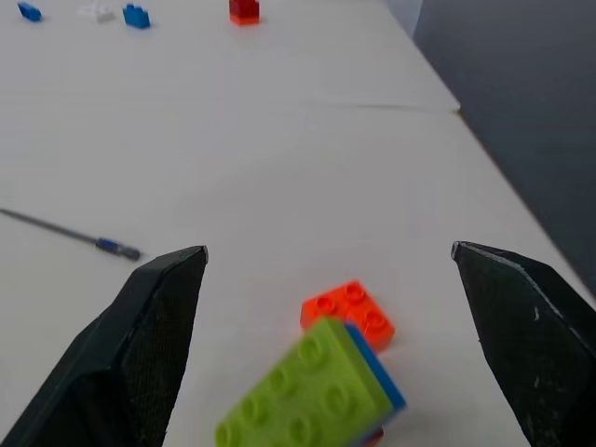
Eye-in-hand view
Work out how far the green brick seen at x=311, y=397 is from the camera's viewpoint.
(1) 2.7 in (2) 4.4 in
2
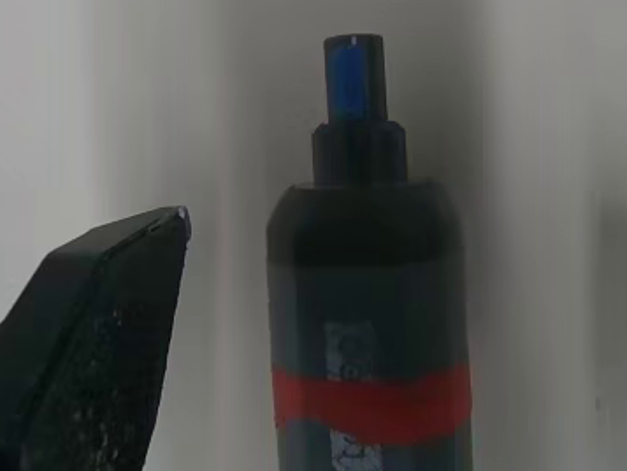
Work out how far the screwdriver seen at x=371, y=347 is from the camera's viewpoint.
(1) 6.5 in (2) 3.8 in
2
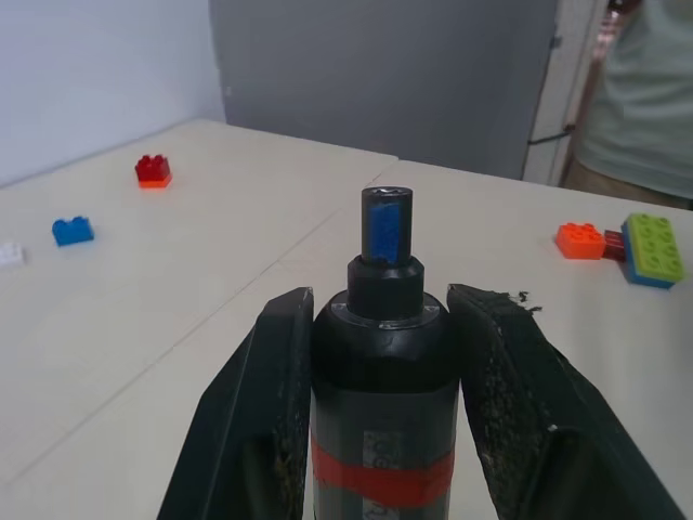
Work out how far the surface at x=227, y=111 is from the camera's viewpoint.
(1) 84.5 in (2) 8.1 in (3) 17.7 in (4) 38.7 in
4
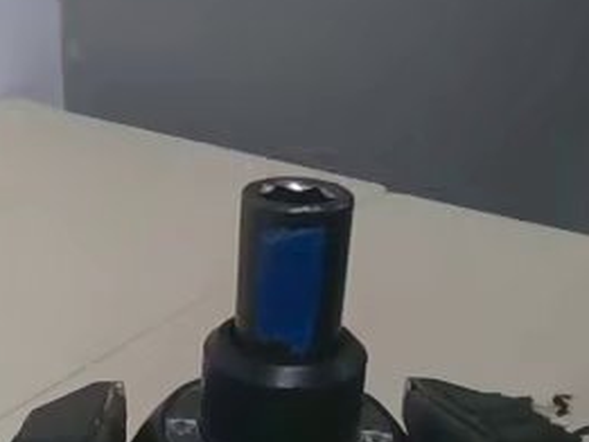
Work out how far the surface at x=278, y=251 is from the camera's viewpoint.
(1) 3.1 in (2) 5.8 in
1
